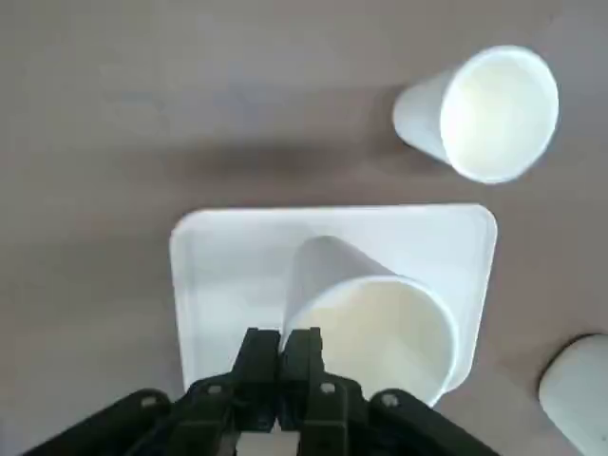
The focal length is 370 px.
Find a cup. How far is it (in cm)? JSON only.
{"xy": [484, 116], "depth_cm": 27.7}
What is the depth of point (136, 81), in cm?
27.6
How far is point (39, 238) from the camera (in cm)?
29.7
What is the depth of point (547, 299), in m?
0.407
